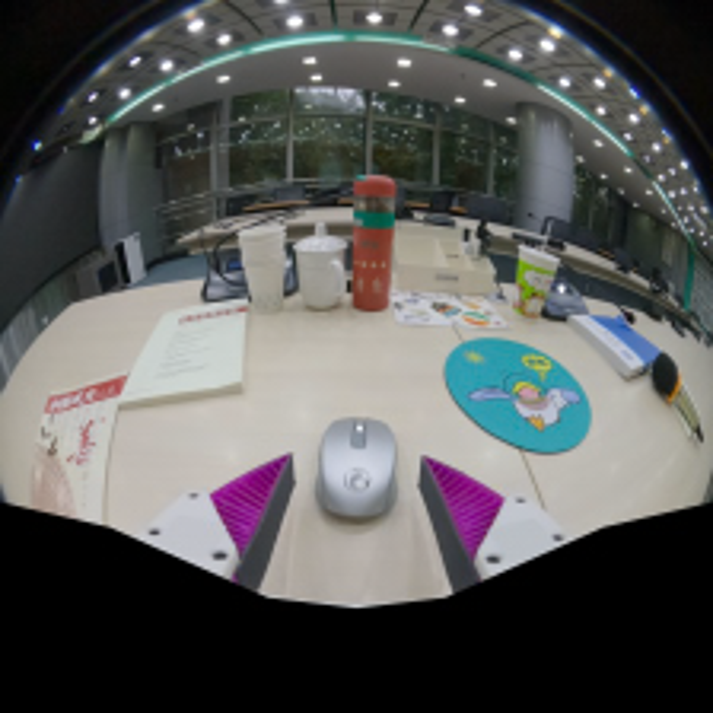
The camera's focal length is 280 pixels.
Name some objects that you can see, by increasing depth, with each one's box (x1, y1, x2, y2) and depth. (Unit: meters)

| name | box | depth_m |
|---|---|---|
| silver computer mouse | [315, 417, 395, 519] | 0.201 |
| teal round mouse pad | [446, 337, 592, 452] | 0.298 |
| white paper notepad | [121, 299, 248, 407] | 0.339 |
| red thermos bottle | [353, 175, 395, 312] | 0.363 |
| white paper cup | [239, 226, 286, 264] | 0.382 |
| white lidded mug | [296, 223, 347, 309] | 0.404 |
| white paper cup | [512, 245, 560, 318] | 0.407 |
| white paper cup | [245, 255, 283, 312] | 0.424 |
| sticker sheet | [392, 290, 509, 328] | 0.485 |
| beige box | [395, 223, 497, 296] | 0.557 |

